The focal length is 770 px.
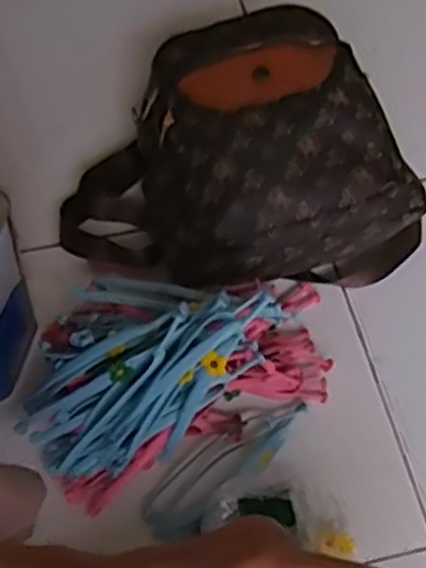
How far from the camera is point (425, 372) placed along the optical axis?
2.676 ft

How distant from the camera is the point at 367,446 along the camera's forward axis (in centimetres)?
79.3

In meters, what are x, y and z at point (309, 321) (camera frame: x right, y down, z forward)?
(0.101, 0.040, 0.823)

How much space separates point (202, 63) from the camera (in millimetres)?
790

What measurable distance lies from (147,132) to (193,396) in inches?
11.88

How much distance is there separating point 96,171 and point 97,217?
0.050 metres

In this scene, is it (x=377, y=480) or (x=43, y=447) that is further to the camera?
(x=377, y=480)

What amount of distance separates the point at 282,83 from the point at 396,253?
0.732 feet

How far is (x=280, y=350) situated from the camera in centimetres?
78.7

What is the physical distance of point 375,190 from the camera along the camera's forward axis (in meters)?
0.743

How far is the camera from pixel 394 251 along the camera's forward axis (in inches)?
33.21

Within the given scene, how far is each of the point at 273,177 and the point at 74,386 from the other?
0.884 ft

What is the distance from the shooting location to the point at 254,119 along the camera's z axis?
2.447ft

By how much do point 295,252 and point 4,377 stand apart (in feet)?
1.025

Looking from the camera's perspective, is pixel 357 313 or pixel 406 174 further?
pixel 357 313

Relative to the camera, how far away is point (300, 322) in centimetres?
81.8

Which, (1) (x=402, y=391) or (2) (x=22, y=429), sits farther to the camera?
(1) (x=402, y=391)

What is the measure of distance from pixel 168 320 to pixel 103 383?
8.6cm

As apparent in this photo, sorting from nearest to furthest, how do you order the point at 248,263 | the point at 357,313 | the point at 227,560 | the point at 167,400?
the point at 227,560 < the point at 167,400 < the point at 248,263 < the point at 357,313

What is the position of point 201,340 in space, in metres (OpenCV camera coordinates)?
(-0.010, 0.048, 0.660)

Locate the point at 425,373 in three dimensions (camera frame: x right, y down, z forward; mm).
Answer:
(219, 94, 816)

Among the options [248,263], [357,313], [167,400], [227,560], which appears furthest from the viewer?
[357,313]

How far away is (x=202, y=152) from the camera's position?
2.449 feet
